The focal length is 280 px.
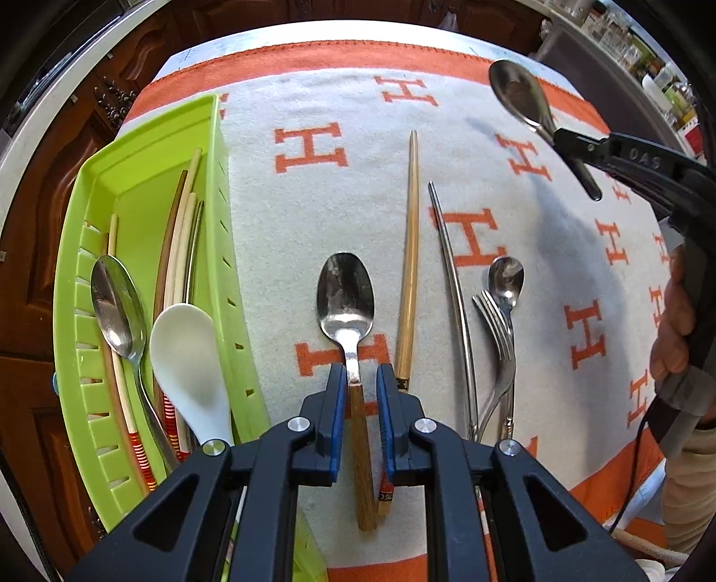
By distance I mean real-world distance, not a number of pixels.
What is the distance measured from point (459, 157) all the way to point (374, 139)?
63mm

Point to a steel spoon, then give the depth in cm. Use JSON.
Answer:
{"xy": [119, 309], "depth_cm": 10.9}

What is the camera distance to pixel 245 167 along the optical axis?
0.155 metres

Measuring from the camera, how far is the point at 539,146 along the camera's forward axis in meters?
0.184

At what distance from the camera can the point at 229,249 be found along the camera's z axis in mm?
131

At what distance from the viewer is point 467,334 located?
0.141 meters

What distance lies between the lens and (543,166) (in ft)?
0.586

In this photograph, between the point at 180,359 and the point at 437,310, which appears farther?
the point at 437,310

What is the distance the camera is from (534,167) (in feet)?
0.579

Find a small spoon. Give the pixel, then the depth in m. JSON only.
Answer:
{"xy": [506, 278], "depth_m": 0.142}

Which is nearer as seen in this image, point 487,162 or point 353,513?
point 353,513

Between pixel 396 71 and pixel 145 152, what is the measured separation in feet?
0.738

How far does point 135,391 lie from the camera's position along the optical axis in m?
0.119

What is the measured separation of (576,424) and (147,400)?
0.276 m

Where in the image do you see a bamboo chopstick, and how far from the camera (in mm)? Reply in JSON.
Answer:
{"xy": [410, 269], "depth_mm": 147}

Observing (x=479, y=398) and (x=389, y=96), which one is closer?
(x=479, y=398)

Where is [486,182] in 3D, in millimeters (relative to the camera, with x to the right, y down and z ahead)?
(92, -86, 166)

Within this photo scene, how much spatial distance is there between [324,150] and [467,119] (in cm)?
12.9

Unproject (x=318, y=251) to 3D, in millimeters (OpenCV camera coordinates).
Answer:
(-21, -28, 146)

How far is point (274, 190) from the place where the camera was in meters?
0.152

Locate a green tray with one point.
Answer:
(224,251)

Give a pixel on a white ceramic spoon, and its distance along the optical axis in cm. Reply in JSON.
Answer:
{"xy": [188, 358], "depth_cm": 10.9}

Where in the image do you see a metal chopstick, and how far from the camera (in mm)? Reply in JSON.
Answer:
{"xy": [457, 287], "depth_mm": 145}
